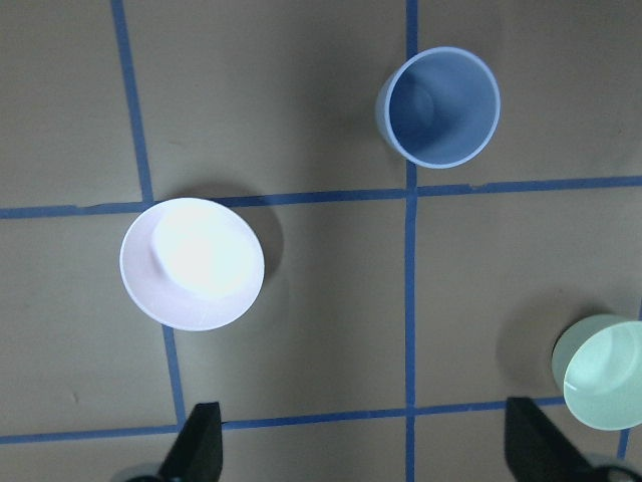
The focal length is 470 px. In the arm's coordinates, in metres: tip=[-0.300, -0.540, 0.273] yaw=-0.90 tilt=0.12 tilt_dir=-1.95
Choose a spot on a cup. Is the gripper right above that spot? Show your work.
Cup: at (596, 362)
Going straight down, the gripper lands at: (320, 239)
Error right in the image ≈ 0.289 m
Error up in the image ≈ -0.144 m
Image right, in the arm's axes = (cos(yaw), sin(yaw)) = (cos(-0.90), sin(-0.90)) = (0.622, -0.783)
Image up, in the arm's axes = (-sin(yaw), cos(yaw)) = (0.783, 0.622)
Move = error right × image right + error up × image up = 0.289 × (0.622, -0.783) + (-0.144) × (0.783, 0.622) = (0.067, -0.316) m
New position = tip + move = (-0.300, -0.540) + (0.067, -0.316) = (-0.233, -0.856) m
Distance to move = √(0.067² + (-0.316)²) = 0.323 m
Lined up (within 0.02 m)? 0.323 ≥ 0.02, so no
